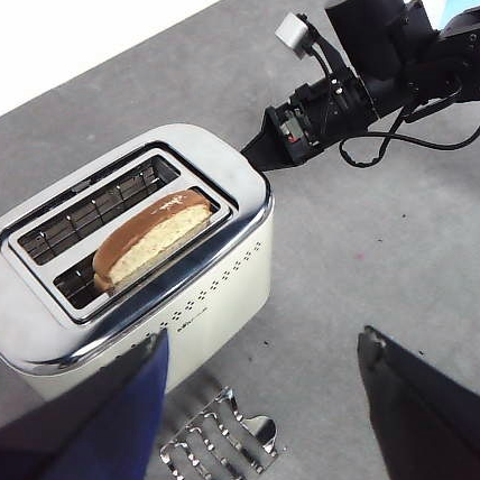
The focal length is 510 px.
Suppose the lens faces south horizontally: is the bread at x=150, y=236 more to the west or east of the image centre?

East.

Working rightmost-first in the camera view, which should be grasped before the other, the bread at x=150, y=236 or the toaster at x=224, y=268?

The toaster.

